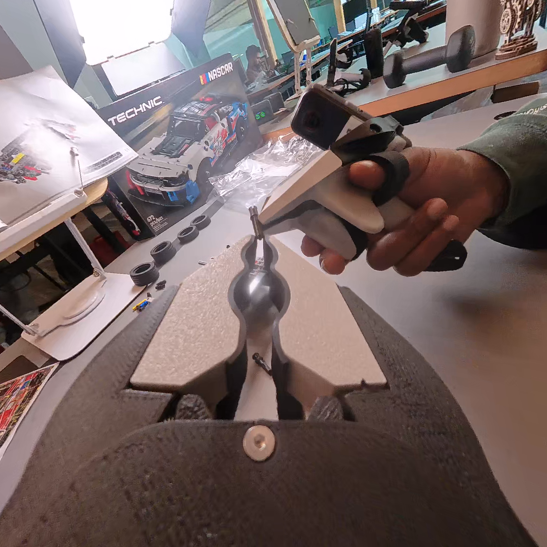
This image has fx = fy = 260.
[request] Point (194, 462) is how far from the camera? In millimeters, please.
[reply] 48 mm
[request] How far into the scene is the table at pixel (457, 339), counting from the camera? In millimeters, please.
[reply] 208 mm
[request] camera to the small black pin at pixel (255, 221) distance pls
In millimeters, please.
[reply] 146 mm
[request] What's the depth to point (356, 218)? In millimeters, please.
[reply] 161 mm
[request] Say which is more distant from the camera: point (15, 36) or point (143, 353).
[reply] point (15, 36)
[request] Between point (236, 256) and point (100, 374), which is nearer the lens?
[reply] point (100, 374)
